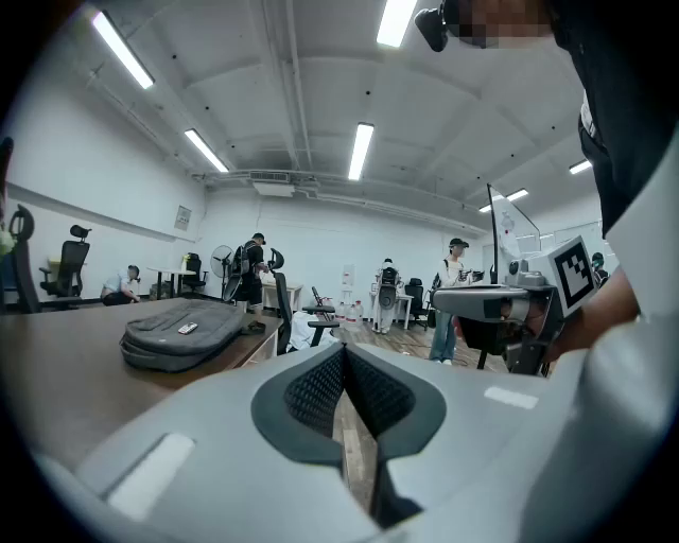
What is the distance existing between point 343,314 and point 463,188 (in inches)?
162.34

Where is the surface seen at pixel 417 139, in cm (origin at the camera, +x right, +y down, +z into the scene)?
(128.2, -215.7, 215.0)

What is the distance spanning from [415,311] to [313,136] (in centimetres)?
414.6

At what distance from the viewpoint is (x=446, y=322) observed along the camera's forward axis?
1.691 metres

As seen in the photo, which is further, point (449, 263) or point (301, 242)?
point (301, 242)

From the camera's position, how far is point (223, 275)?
3236mm

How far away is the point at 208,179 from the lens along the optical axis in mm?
3063

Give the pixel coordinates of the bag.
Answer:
(186,331)

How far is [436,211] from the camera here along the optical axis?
12.706 feet

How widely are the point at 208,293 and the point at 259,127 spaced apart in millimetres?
3824

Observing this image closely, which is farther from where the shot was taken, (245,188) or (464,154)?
(245,188)

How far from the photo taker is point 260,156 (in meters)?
2.785

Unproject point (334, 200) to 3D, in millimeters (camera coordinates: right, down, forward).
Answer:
(-155, -1460, 3418)

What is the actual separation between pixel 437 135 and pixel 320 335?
3264 millimetres

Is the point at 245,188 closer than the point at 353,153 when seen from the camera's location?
No

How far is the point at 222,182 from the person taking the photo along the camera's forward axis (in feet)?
11.374

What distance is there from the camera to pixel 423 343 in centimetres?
247.5

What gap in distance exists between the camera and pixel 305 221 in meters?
3.685
